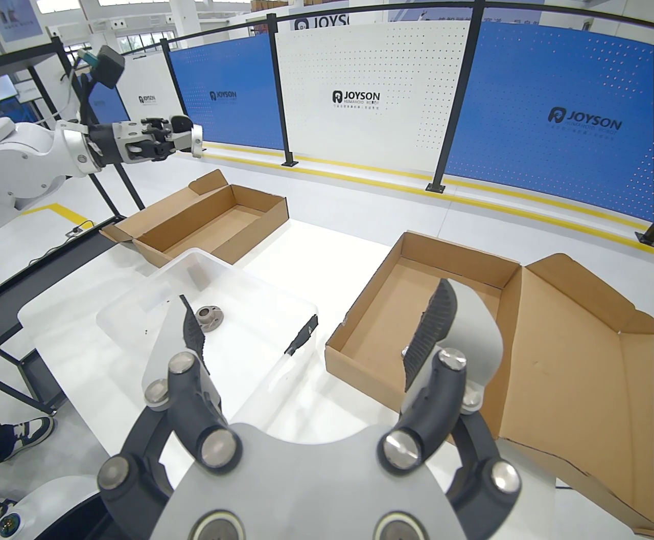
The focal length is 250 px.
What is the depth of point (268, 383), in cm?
30.7
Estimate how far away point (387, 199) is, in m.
1.85
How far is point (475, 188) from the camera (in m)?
1.79
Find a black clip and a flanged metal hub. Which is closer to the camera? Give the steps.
Black clip: at (301, 334), depth ~ 31.5 cm
Flanged metal hub: at (209, 317), depth ~ 44.0 cm
Compare the depths: 31.5 < 44.0
Closer to the camera: black clip
